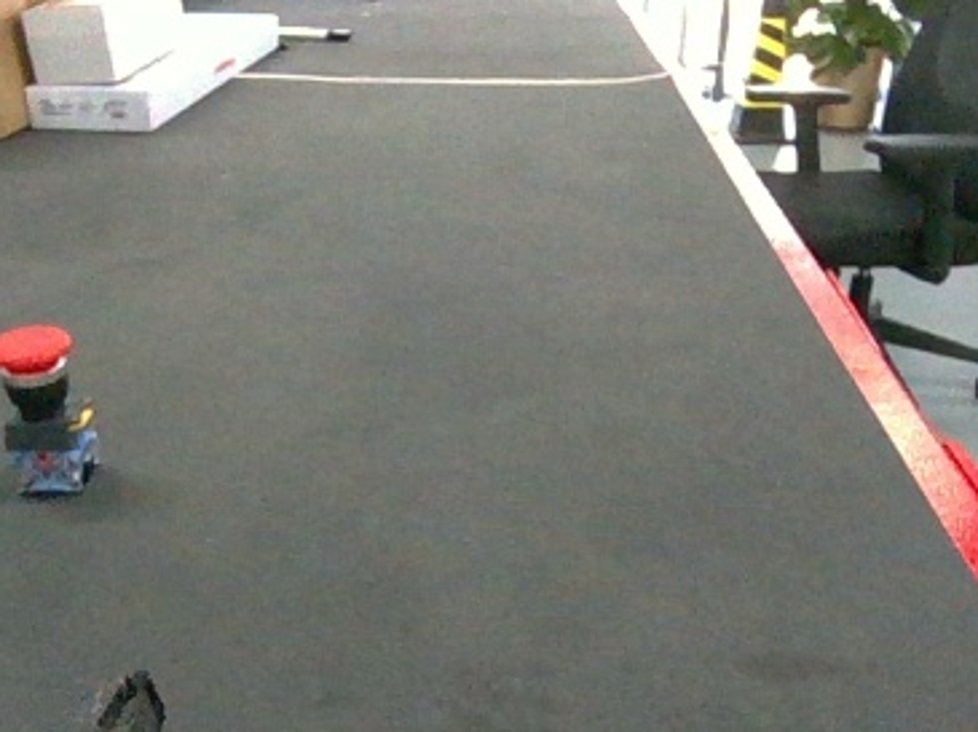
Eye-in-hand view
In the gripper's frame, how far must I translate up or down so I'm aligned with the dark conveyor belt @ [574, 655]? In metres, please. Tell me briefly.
Shift 0.214 meters down.
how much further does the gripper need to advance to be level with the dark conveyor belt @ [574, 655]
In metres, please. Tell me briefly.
Close to 0.268 meters.
